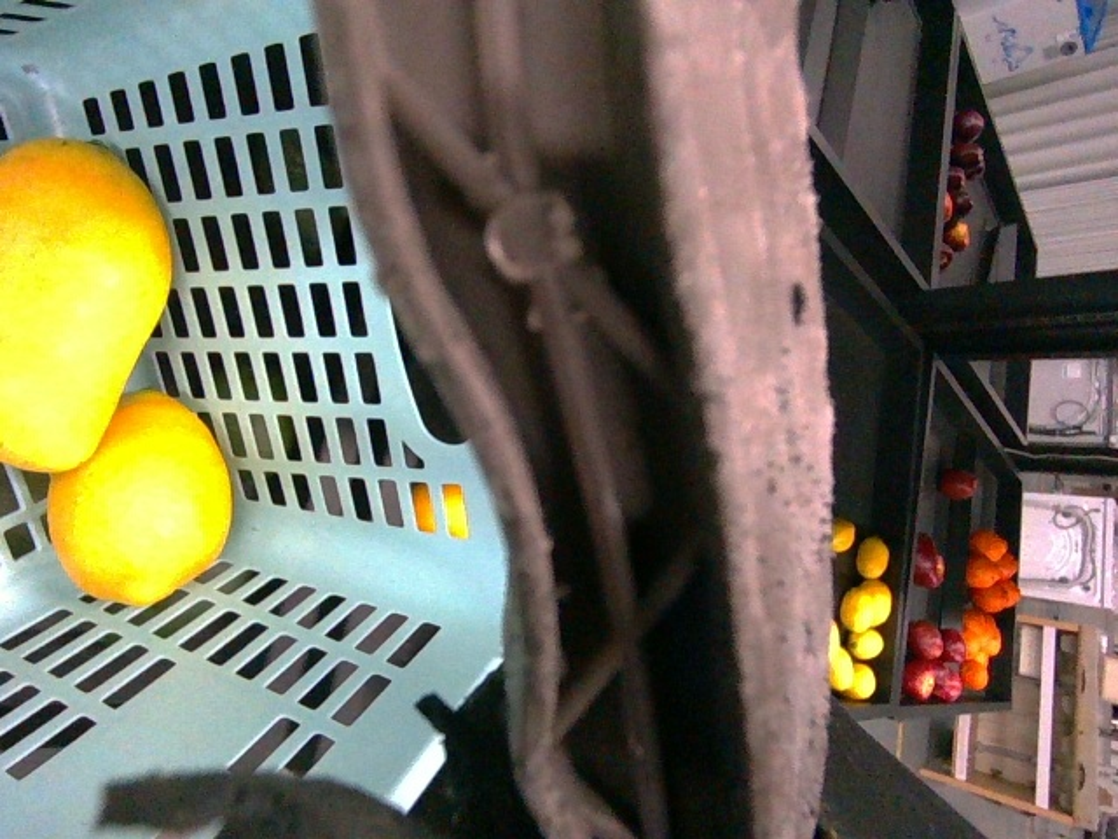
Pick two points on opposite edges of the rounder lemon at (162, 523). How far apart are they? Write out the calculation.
Physical span ≈ 6.0 cm
Edges: (90, 458), (209, 566)
Apparent span = √((209 − 90)² + (566 − 458)²) = 161 px
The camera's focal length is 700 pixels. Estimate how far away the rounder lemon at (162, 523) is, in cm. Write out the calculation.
Depth = focal length × physical span ÷ apparent span = 700 × 6.0 ÷ 161 = 26.1 cm
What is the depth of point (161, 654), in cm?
25.1
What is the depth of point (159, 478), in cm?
25.6
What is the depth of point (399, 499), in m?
0.280
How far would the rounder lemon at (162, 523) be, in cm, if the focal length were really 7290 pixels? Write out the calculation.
Depth = focal length × physical span ÷ apparent span = 7290 × 6.0 ÷ 161 = 271.7 cm
